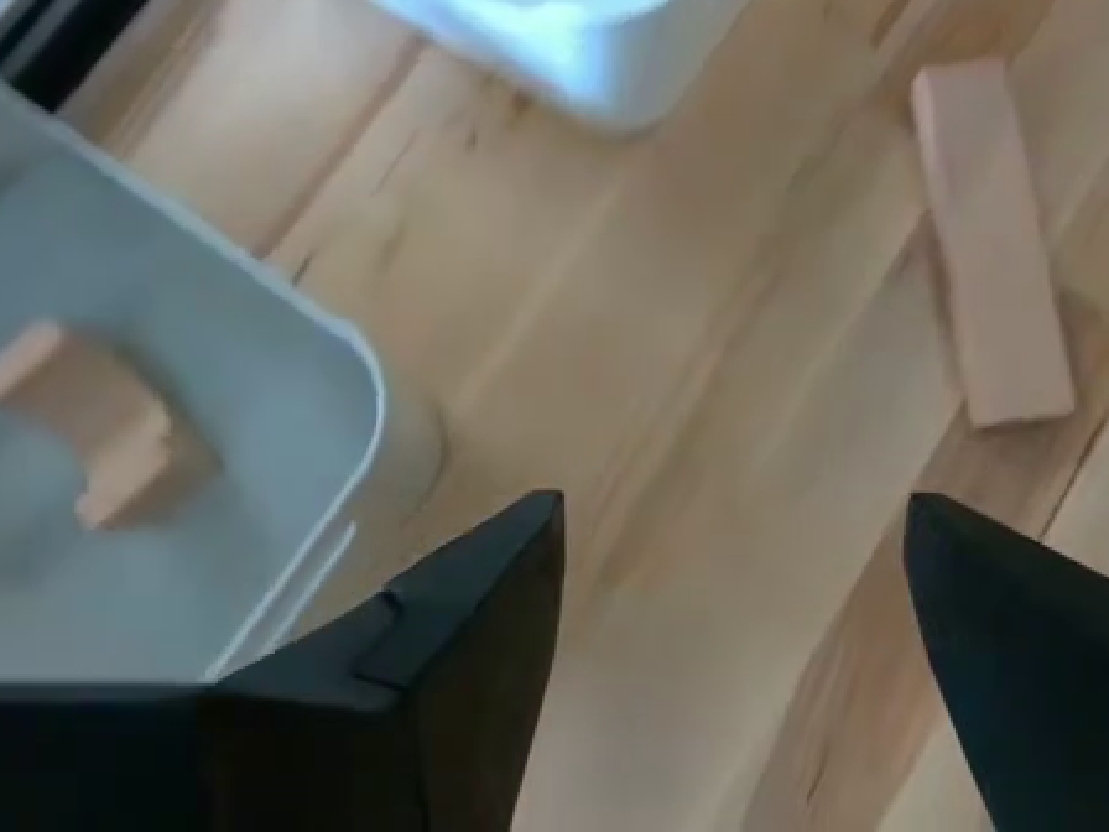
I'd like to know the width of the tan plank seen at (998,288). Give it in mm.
31 mm wide.
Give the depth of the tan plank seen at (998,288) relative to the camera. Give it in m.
0.254 m, roughly.
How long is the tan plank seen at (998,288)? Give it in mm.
around 120 mm
